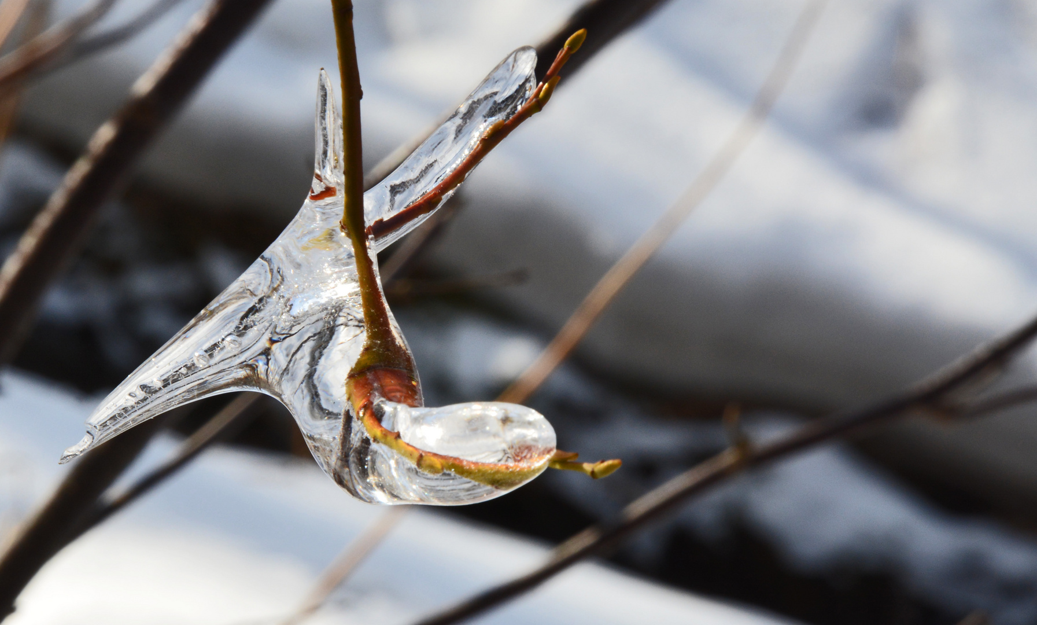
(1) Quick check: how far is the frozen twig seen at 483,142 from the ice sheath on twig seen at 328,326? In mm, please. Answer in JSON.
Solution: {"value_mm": 36}
